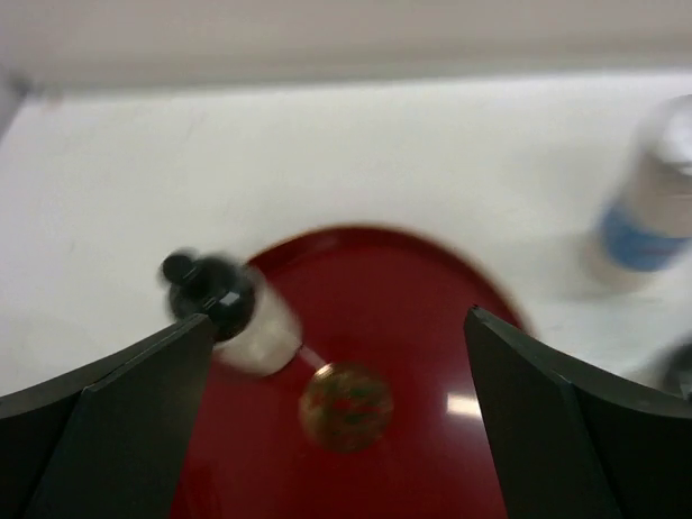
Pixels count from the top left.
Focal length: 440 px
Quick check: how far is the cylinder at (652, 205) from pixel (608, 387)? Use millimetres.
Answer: 219 millimeters
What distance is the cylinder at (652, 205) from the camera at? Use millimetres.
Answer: 249 millimeters
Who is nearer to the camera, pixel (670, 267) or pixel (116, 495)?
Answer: pixel (116, 495)
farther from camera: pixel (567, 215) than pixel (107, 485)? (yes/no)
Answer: yes
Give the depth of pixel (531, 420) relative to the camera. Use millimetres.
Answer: 92 millimeters
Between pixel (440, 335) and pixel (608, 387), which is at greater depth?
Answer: pixel (440, 335)
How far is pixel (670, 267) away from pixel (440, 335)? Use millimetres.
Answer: 189 millimeters
